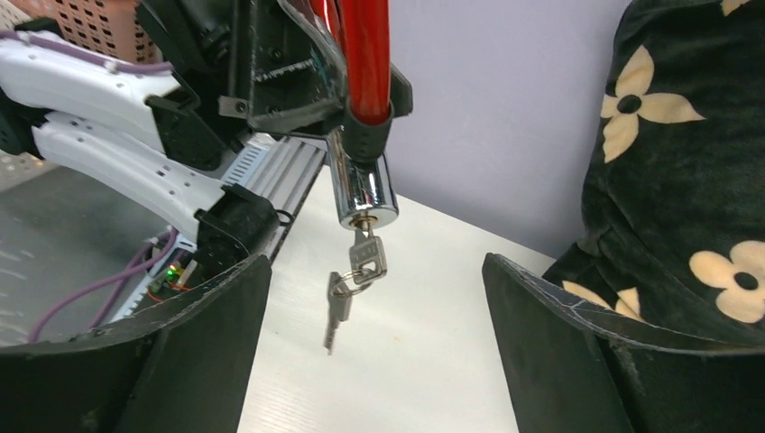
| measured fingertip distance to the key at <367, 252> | 5 mm |
